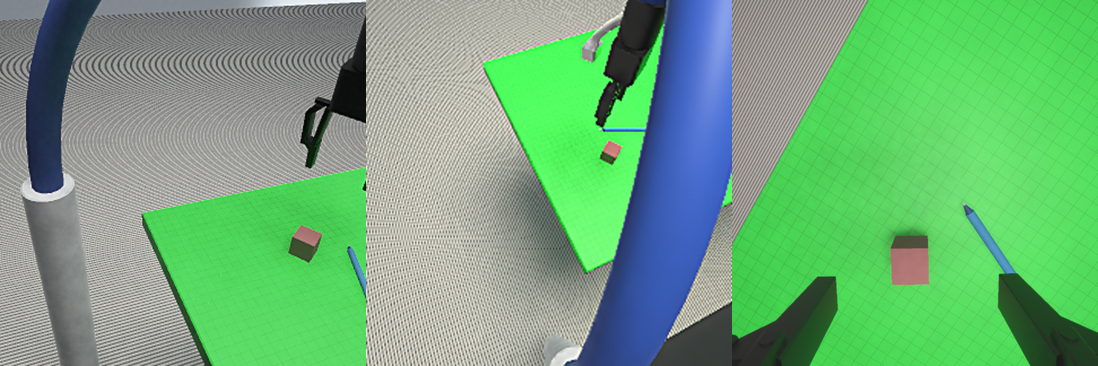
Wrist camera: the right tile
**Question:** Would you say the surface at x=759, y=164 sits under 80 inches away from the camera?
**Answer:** Yes.

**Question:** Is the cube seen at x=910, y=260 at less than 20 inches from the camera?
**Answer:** Yes.

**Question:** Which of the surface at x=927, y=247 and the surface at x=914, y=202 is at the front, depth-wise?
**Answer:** The surface at x=927, y=247.

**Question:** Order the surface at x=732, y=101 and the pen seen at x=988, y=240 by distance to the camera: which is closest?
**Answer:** The pen seen at x=988, y=240.

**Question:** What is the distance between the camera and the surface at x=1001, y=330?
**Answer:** 9.1 inches.

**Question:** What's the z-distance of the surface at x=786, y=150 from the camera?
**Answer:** 8.8 inches.

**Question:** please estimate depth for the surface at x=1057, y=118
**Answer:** 8.2 inches.

